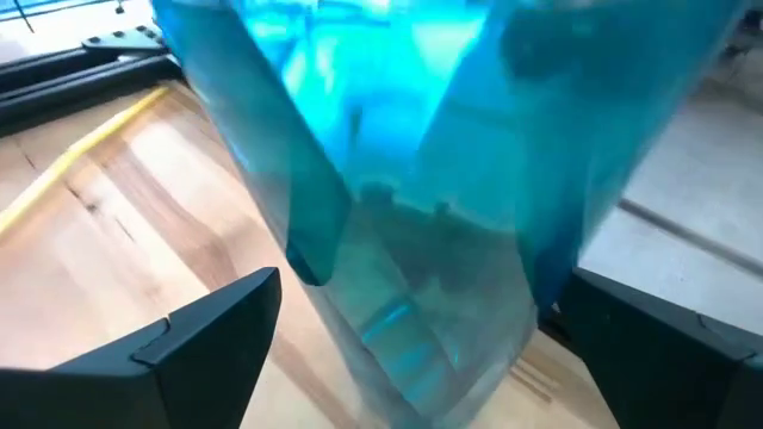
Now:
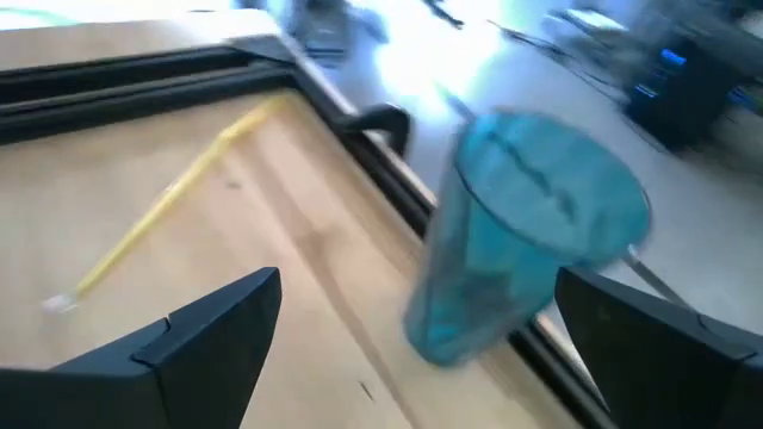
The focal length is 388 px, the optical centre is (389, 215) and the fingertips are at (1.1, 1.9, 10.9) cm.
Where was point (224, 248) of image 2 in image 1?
[74, 287]
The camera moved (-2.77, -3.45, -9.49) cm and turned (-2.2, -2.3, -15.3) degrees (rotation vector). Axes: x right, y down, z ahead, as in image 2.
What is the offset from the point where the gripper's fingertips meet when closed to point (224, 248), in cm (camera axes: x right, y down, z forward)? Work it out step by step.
Match in image 1: (74, 287)
Lens distortion: small
With the camera's turn undone = (74, 287) rotated by (2.2, 2.3, 15.3) degrees = (94, 189)
Disparity in x = 94 - 224 = -130 px
Pixels from centre = 94 - 389 = -295 px
Depth = (focal length * move right - pixels from centre * move ahead) / disparity = (388 * (-2.77) - (-295) * (-9.49)) / (-130) = (-1074.76 - 2799.55) / (-130) = -3874.31 / (-130) = 29.8 cm
Right of the camera = (x - centre x) * depth / focal length = (224 - 389) * 29.8 / 388 = -12.7 cm
Down from the camera = (y - centre y) * depth / focal length = (248 - 215) * 29.8 / 388 = 2.5 cm
Offset = (right, down, depth) - fingertips = (-12.7, 2.5, 29.8) - (1.1, 1.9, 10.9) = (-13.8, 0.6, 18.9) cm
Is that point where the fingertips would close? no
